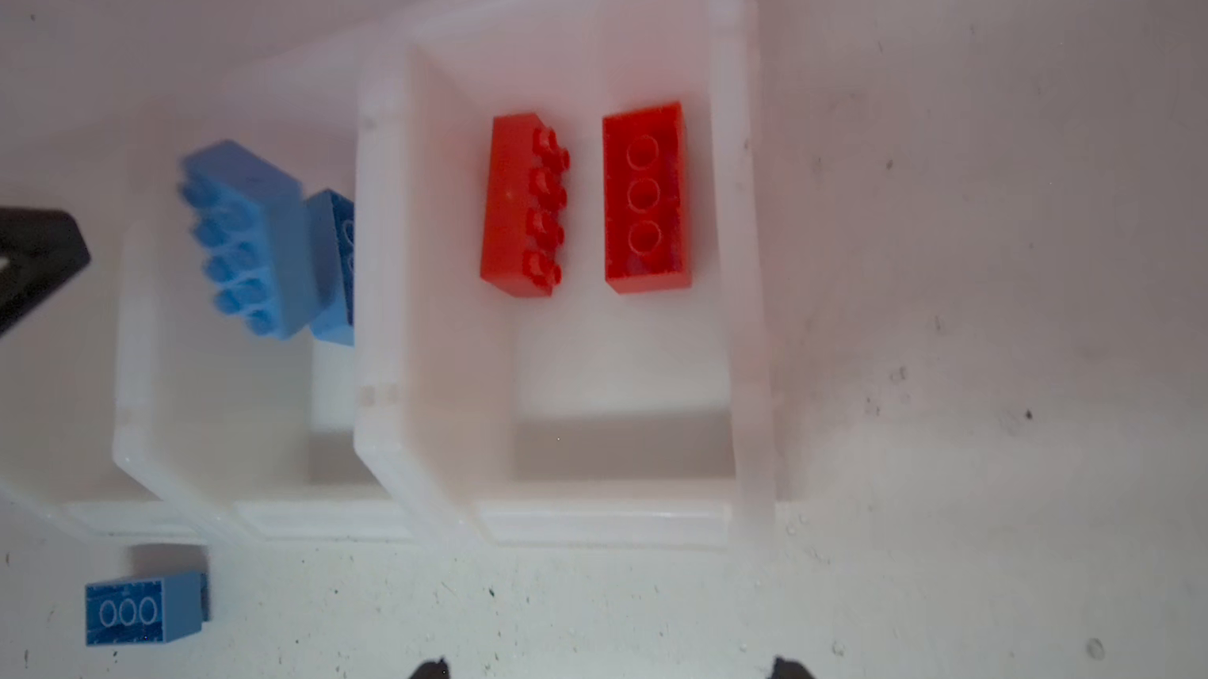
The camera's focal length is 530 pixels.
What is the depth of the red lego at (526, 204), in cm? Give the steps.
True size: about 3.3 cm
Endpoints: (486, 202), (562, 207)
Size in pixels = sqrt((562 - 486)^2 + (207 - 202)^2) = 76 px
Distance = focal length * true size / size in pixels = 530 * 3.3 / 76 = 23.0 cm
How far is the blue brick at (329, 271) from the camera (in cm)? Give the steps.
True size: about 6.6 cm
Endpoints: (329, 190), (329, 341)
Size in pixels = 341 - 190 = 151 px
Distance = focal length * true size / size in pixels = 530 * 6.6 / 151 = 23.2 cm
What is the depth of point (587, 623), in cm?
22.8
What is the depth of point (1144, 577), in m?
0.170
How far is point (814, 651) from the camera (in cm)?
19.9
